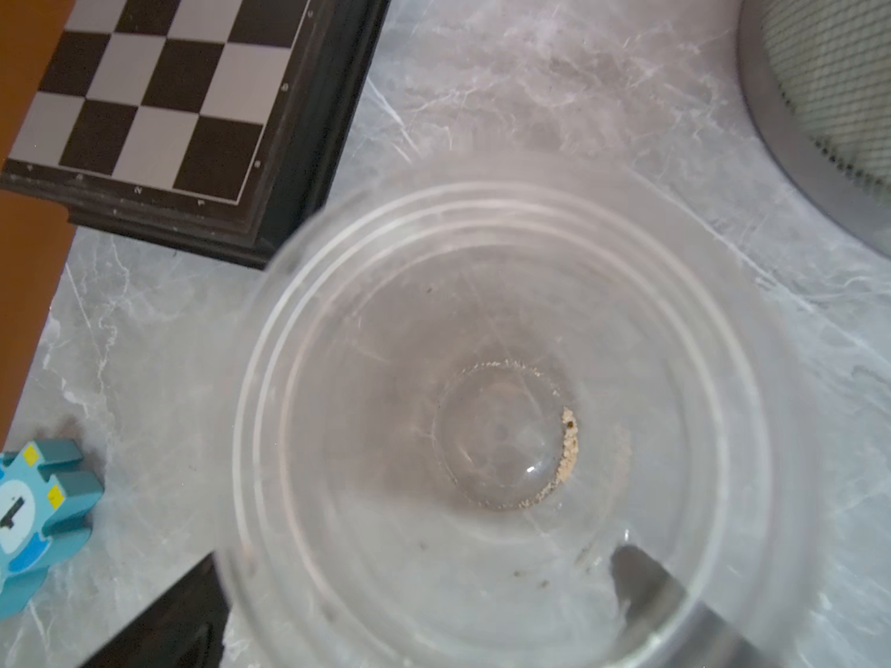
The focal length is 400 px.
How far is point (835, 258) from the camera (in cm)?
15.2
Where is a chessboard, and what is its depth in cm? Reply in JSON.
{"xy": [186, 126], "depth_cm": 18.0}
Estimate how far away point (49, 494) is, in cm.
18.0
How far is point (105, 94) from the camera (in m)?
0.195
